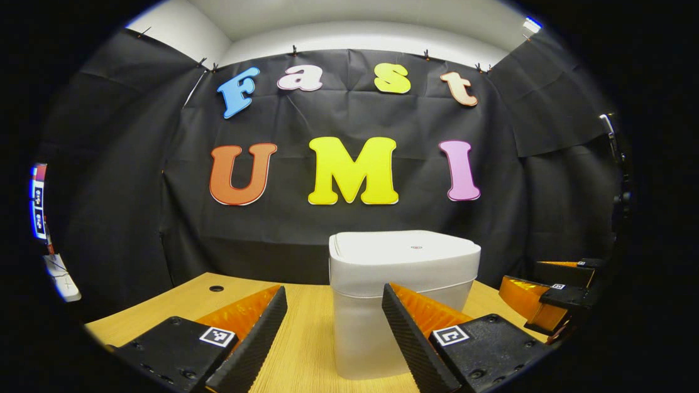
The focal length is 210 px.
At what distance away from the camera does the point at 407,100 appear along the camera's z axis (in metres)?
0.865

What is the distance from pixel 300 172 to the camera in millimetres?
794

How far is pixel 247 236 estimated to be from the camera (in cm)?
68.9

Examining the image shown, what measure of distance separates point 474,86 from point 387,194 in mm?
914

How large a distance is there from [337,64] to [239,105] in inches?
22.08

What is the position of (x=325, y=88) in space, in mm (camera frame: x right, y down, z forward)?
(-106, -599, 846)

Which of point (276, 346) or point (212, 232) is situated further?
point (212, 232)

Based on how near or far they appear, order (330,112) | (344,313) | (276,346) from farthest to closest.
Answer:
1. (330,112)
2. (276,346)
3. (344,313)

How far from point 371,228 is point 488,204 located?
0.542 meters

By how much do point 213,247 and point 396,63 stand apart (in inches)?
54.92

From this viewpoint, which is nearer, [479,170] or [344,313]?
[344,313]

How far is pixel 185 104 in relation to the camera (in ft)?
2.254

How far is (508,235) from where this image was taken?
2.164ft

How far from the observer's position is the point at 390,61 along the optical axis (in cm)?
88.2

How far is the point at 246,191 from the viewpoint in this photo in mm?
741

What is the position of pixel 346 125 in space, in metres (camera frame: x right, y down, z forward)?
(-0.009, -0.357, 0.835)

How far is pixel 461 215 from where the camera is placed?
31.16 inches

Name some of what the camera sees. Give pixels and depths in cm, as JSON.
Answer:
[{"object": "white garbage bin", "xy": [366, 325], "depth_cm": 20.2}]
